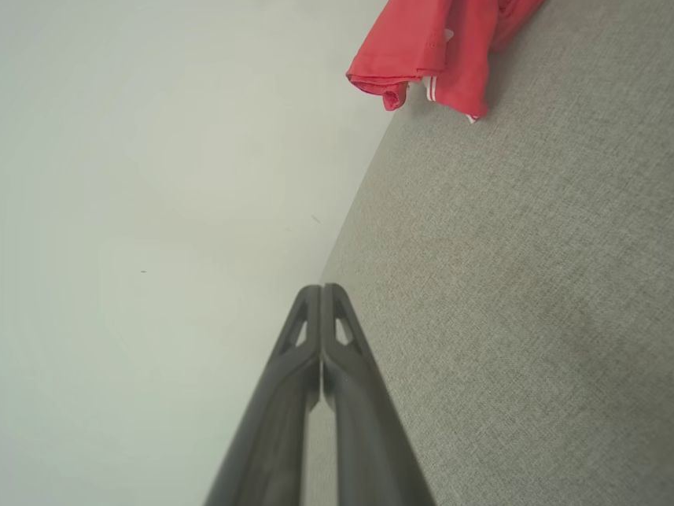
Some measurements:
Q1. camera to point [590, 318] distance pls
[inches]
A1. Its depth is about 6.0 in.

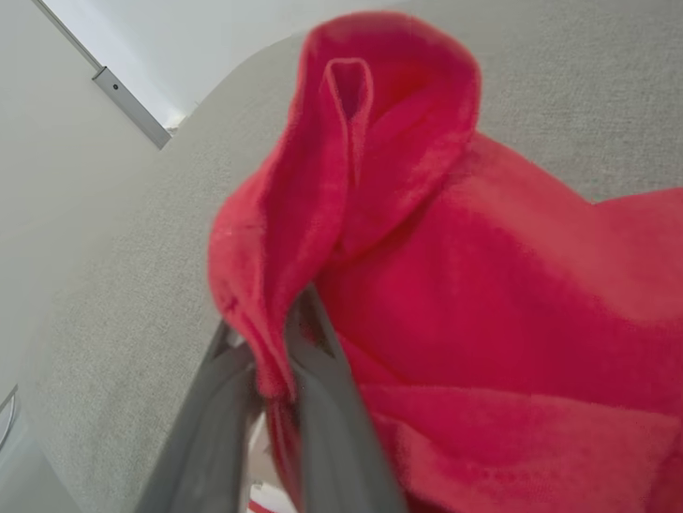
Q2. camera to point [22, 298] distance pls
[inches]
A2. Its depth is about 29.6 in.

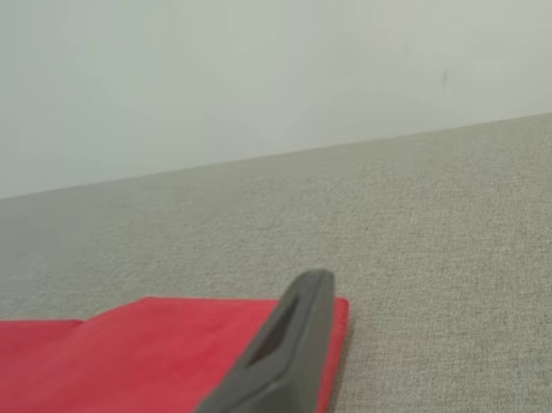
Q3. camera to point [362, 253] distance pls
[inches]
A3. Its depth is about 12.4 in.

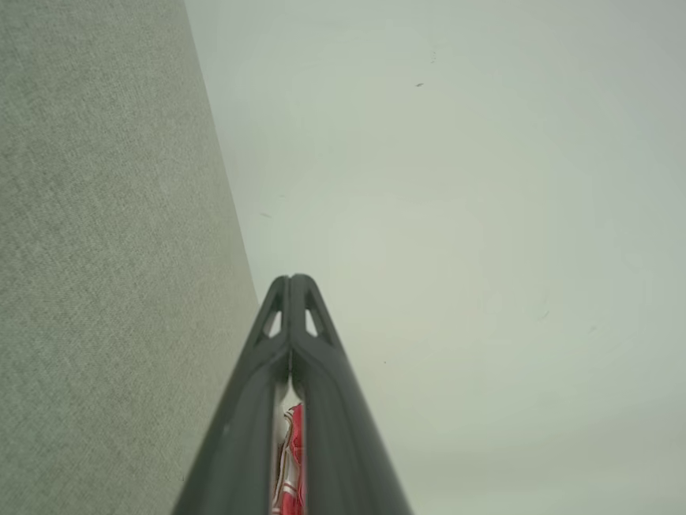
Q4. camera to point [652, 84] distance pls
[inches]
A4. Its depth is about 18.8 in.

